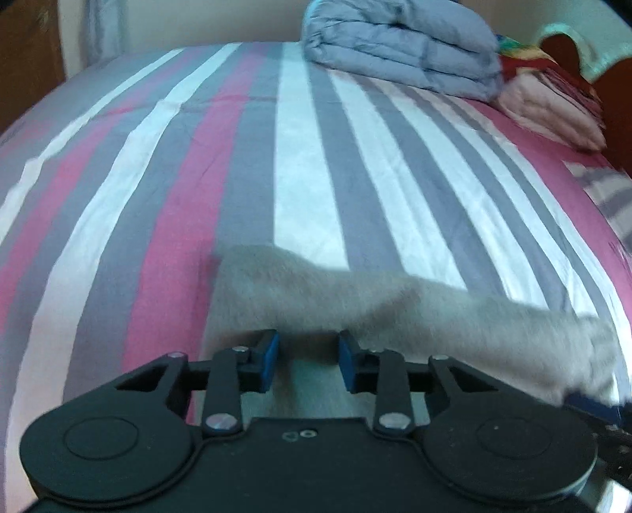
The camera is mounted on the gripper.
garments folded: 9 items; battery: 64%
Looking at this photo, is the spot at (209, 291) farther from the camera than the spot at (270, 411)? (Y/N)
Y.
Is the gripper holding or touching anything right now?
It seems to be touching grey fabric
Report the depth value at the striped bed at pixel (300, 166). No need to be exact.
Roughly 296 millimetres.
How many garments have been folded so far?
So far, 9 items have been folded.
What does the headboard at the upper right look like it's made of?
Dark brown wood
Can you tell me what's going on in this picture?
A black two-fingered gripper is over a piece of soft grey clothing on a bed with a striped sheet, with a folded comforter and other folded fabrics near the headboard.
